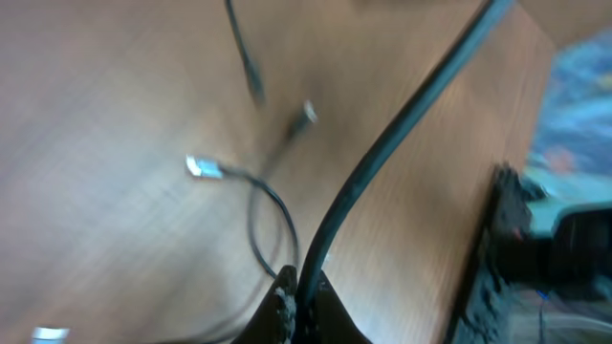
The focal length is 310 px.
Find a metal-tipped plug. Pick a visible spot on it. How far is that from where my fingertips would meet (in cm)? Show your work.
Where the fingertips would meet: at (303, 282), depth ≈ 9.5 cm
Metal-tipped plug: at (203, 167), depth ≈ 29.7 cm
Ahead = object depth − fingertip depth = 29.7 − 9.5 = 20.2 cm
Right of the fingertips ≈ -9.8 cm
Down from the fingertips ≈ -3.8 cm
Distance = √(ahead² + right² + down²) = √(20.2² + (-9.8)² + (-3.8)²) = 22.8 cm
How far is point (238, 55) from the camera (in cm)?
33.8
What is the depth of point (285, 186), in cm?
32.8
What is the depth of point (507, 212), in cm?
43.9
